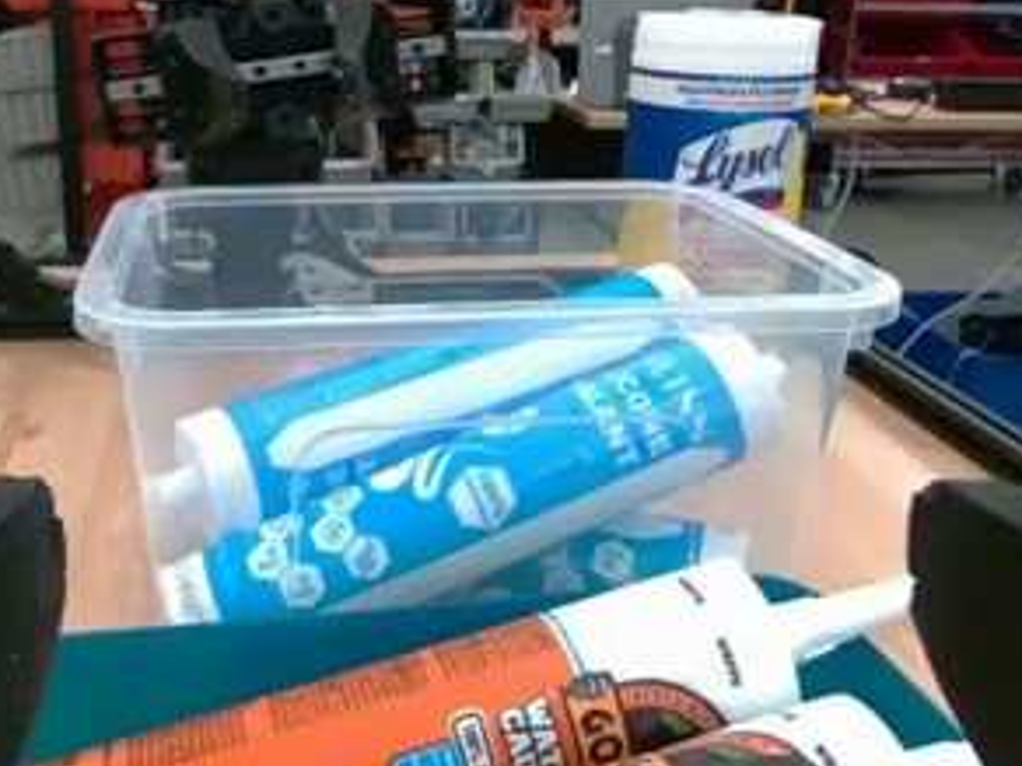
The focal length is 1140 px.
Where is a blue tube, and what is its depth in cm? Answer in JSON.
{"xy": [645, 424], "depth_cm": 36.2}
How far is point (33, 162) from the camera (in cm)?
272.5
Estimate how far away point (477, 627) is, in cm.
31.3
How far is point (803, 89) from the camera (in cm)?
63.3
